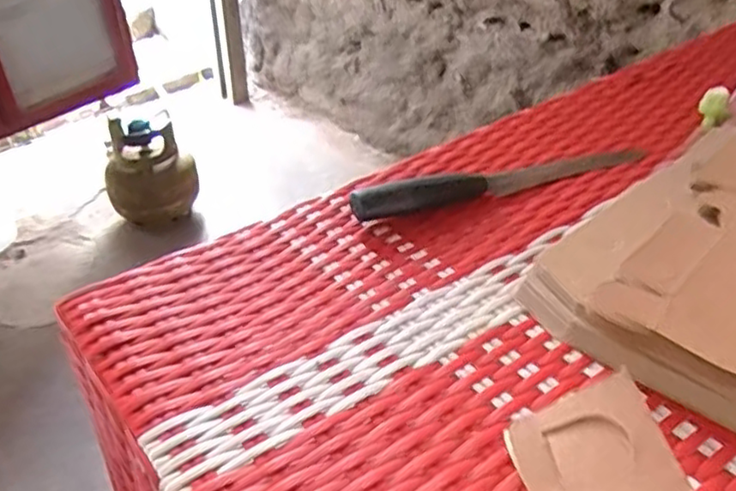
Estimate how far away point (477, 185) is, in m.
0.520
